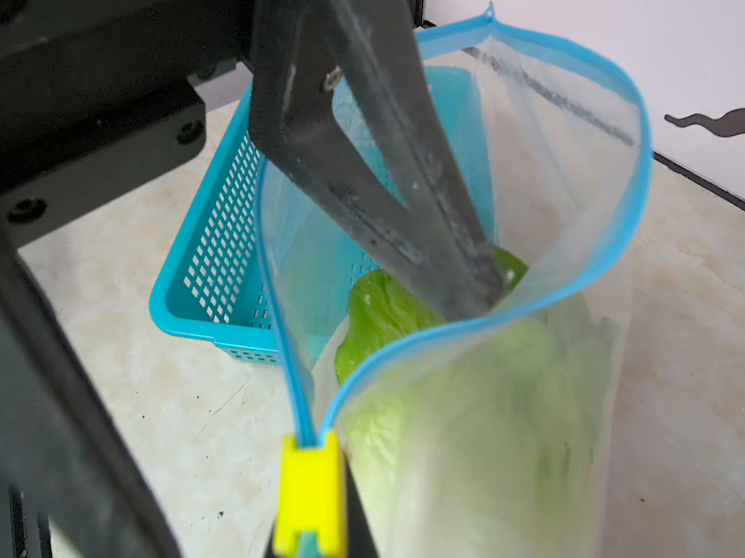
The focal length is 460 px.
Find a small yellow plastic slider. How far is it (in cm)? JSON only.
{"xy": [312, 491], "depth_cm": 7.9}
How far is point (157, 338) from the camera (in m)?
0.447
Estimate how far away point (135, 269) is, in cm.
50.7
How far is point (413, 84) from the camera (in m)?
0.080
